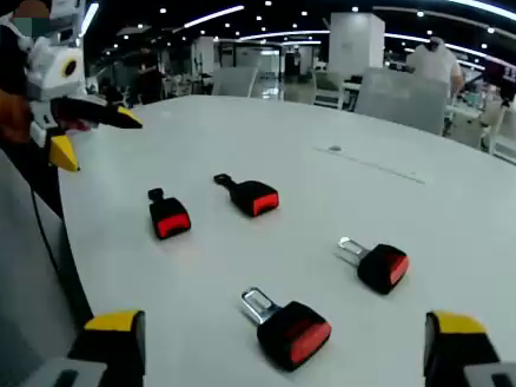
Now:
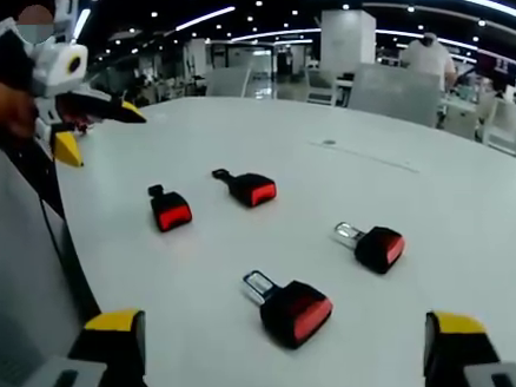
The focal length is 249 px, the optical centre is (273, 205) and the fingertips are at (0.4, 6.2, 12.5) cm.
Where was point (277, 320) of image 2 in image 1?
[274, 343]
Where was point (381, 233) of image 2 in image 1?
[385, 251]
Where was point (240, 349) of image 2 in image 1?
[236, 367]
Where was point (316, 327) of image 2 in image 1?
[313, 350]
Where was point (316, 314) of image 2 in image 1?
[314, 337]
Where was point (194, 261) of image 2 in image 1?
[193, 272]
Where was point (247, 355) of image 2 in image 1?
[243, 375]
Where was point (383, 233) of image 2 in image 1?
[387, 251]
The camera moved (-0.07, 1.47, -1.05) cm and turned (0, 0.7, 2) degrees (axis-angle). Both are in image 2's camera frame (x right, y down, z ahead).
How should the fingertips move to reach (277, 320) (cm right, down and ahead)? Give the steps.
Match in image 1: (274, 343)
Lens distortion: too large to triangulate
Depth ≈ 18.2 cm
Right of the camera ≈ 0.3 cm
Down from the camera ≈ 9.1 cm
From the fingertips = (right, down, depth) - fingertips = (0.3, 9.1, 18.2) - (0.4, 6.2, 12.5) = (-0.1, 2.9, 5.7) cm
Between the fingers? no
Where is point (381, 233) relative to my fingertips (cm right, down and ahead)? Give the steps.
Match in image 1: (385, 251)
Lens distortion: too large to triangulate
Depth ≈ 25.9 cm
Right of the camera ≈ 12.0 cm
Down from the camera ≈ 3.0 cm
From the fingertips = (right, down, depth) - fingertips = (12.0, 3.0, 25.9) - (0.4, 6.2, 12.5) = (11.6, -3.2, 13.4) cm
Between the fingers? no
